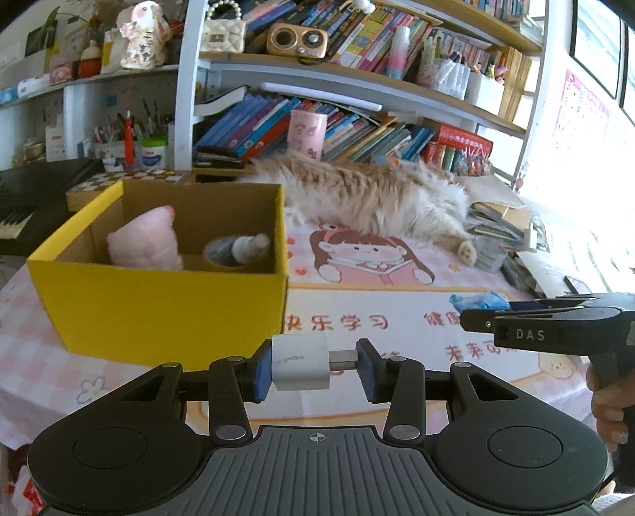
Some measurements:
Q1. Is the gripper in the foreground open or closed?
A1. It is closed around an object.

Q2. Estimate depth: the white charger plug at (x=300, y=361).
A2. 11.9 cm from the camera.

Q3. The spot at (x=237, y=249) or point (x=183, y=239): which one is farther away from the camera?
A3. Point (x=183, y=239) is more distant.

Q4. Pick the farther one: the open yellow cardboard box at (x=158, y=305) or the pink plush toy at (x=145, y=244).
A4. It would be the pink plush toy.

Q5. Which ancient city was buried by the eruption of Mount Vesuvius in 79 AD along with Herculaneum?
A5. The city of Pompeii was buried along with Herculaneum.

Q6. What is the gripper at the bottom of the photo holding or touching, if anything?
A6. A white plug adapter

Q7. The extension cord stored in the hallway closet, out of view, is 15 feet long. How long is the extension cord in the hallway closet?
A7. The extension cord is 15 feet long.

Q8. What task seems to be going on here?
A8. Putting items into a box

